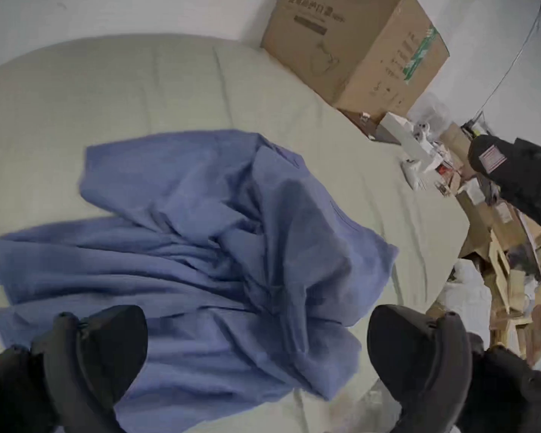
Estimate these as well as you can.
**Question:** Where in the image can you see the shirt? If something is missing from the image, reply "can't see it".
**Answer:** (206,253)

